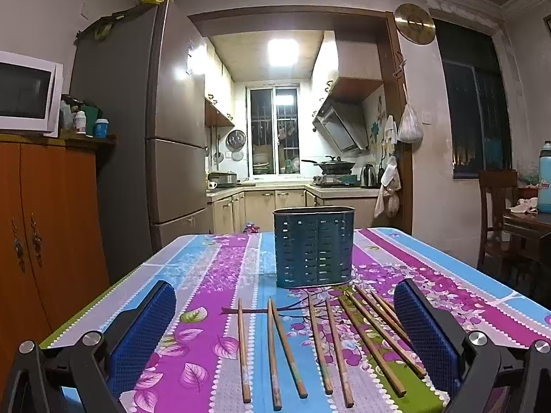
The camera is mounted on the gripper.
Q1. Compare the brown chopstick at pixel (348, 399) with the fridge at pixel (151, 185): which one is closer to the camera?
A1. Of the fridge at pixel (151, 185) and the brown chopstick at pixel (348, 399), the one nearer the lens is the brown chopstick.

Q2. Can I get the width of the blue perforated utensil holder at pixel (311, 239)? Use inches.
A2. The blue perforated utensil holder at pixel (311, 239) measures 5.6 inches across.

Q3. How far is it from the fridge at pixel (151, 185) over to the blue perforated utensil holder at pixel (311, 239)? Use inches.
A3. The segment joining the fridge at pixel (151, 185) and the blue perforated utensil holder at pixel (311, 239) has a length of 31.1 inches.

